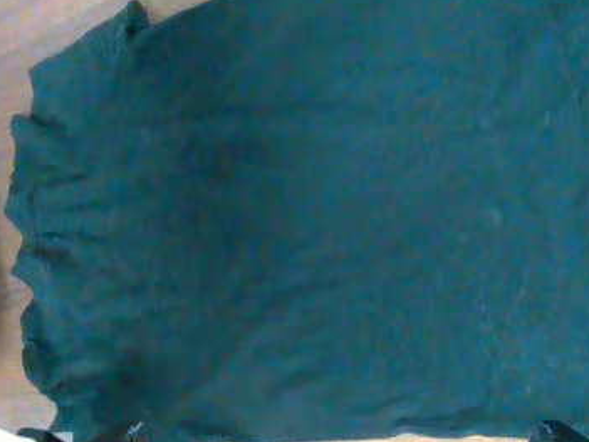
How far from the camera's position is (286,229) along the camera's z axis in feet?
1.382

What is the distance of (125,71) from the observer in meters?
0.525

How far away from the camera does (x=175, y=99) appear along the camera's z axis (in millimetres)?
491

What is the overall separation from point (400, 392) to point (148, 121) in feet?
1.054

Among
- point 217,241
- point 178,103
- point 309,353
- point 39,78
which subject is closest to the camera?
point 309,353

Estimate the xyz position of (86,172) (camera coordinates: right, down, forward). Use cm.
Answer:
(-19.7, -4.6, 54.0)

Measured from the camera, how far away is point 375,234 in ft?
1.259

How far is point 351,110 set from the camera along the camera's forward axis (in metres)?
0.402

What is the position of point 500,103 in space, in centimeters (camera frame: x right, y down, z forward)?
(13.5, -7.6, 34.9)

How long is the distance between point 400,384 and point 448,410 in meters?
0.037

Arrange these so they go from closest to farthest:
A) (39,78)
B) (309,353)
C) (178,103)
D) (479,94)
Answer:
(479,94) < (309,353) < (178,103) < (39,78)

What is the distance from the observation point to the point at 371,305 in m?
0.380

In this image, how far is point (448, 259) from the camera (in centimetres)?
35.6

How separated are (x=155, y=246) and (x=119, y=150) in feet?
0.329

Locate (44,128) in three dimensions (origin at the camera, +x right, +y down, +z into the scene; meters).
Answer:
(-0.250, -0.092, 0.574)

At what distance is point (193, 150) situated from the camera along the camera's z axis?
0.474 metres

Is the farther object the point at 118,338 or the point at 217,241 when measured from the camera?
the point at 118,338

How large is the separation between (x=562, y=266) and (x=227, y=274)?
0.251m

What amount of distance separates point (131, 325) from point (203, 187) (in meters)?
0.141

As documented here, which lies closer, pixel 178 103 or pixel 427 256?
pixel 427 256

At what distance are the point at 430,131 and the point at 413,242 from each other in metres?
0.077

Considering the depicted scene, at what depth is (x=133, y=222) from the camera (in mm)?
502

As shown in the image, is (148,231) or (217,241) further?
(148,231)
